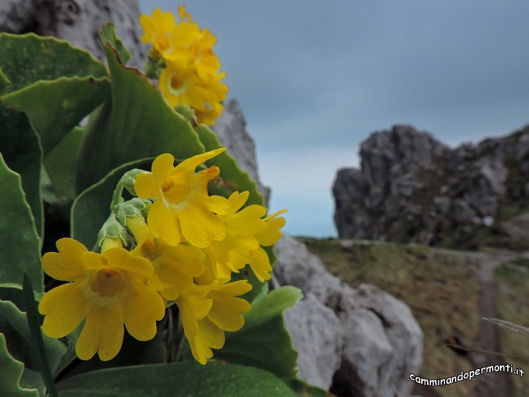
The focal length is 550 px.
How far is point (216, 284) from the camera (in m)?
0.104
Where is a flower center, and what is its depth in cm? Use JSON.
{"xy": [108, 282], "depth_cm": 10.0}
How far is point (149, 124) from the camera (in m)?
0.145
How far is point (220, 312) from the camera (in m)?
0.113
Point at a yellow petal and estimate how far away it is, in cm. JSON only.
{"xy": [142, 311], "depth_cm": 9.9}
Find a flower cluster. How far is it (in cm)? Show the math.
Location: (162, 263)
Endpoints: (43, 329), (281, 212)
Span in the image = sqrt((281 - 43)**2 + (329 - 212)**2) = 265 px
Physical span ~ 4.8 cm
Distance from the camera = focal length * physical span / span in the image = 550 * 4.8 / 265 = 10.0 cm
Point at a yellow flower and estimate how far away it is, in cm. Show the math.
Location: (99, 298)
Endpoints: (42, 266), (155, 328)
Span in the image = sqrt((155 - 42)**2 + (328 - 266)**2) = 129 px
Physical span ~ 2.3 cm
Distance from the camera = focal length * physical span / span in the image = 550 * 2.3 / 129 = 9.8 cm
